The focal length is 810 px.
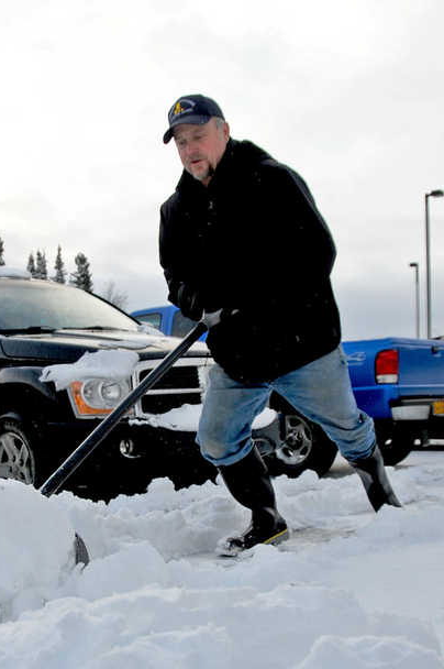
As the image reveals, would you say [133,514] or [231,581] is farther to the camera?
[133,514]

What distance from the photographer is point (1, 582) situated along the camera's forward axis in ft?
7.20

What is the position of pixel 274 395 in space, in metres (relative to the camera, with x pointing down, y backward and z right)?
(0.45, -5.93, 0.38)

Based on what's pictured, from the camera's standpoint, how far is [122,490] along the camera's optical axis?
4364 millimetres

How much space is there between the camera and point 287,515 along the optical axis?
178 inches

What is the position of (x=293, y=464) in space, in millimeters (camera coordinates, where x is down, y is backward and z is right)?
(1061, -6543, 587)

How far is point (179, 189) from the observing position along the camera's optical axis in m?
3.70

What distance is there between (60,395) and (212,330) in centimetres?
118

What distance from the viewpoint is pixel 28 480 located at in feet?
14.3

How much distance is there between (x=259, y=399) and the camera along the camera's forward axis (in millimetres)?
3735

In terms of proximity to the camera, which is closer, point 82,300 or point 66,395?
point 66,395

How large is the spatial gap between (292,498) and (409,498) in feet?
2.61

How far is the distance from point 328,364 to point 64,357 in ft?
5.65

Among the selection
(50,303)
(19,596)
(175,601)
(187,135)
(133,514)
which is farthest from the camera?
(50,303)

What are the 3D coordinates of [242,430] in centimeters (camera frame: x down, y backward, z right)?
(45, -377, 10)

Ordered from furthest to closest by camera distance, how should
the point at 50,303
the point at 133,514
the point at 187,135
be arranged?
the point at 50,303 > the point at 133,514 > the point at 187,135

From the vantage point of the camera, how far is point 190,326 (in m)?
7.96

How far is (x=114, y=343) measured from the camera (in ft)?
16.0

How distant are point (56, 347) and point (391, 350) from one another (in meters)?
3.72

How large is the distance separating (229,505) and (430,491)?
67.3 inches

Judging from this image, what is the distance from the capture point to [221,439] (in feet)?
12.3

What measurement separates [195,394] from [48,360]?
0.90 meters

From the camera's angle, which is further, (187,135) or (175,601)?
(187,135)
